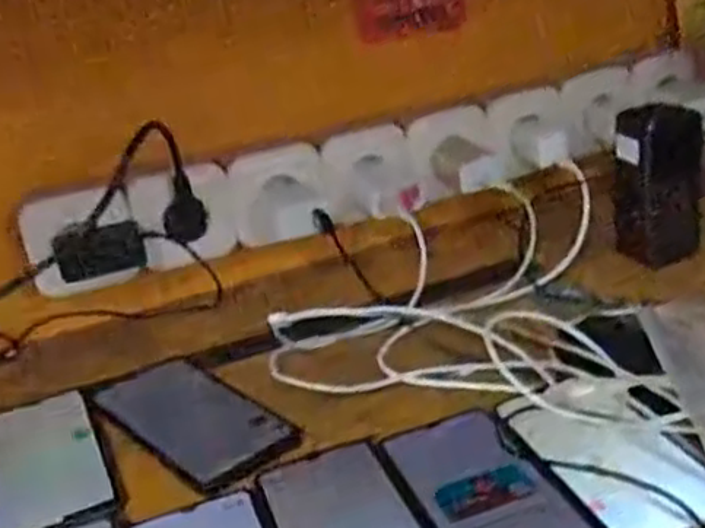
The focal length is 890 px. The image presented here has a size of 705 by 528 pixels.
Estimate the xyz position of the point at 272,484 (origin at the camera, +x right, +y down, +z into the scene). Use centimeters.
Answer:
(-4.7, 12.9, 52.2)

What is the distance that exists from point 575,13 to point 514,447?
0.53m

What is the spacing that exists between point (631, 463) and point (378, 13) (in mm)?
497

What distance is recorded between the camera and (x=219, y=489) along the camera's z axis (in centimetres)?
52.8

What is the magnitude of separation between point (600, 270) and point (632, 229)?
0.148ft

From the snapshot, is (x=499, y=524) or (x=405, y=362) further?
(x=405, y=362)

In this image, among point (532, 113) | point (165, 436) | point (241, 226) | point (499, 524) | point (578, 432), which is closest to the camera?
point (499, 524)

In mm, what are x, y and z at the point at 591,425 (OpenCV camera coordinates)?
(138, 93, 511)

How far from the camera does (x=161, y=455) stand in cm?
57.4

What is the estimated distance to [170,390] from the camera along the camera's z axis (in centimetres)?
64.9

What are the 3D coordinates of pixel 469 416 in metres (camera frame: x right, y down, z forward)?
(0.073, 0.095, 0.557)

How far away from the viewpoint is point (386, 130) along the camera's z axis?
0.78 metres

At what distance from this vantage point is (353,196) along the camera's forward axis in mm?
770

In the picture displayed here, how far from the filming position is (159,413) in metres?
0.62

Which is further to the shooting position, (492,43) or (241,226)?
(492,43)

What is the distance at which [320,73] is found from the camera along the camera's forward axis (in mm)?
832

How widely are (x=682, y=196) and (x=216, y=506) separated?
0.46 meters

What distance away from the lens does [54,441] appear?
1.972ft

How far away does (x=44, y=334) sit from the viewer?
75.0cm

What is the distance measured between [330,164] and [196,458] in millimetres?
294

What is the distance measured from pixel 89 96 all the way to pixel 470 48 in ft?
1.17

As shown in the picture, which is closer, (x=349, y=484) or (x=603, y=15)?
(x=349, y=484)

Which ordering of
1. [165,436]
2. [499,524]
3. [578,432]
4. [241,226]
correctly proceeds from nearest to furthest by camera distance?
[499,524], [578,432], [165,436], [241,226]
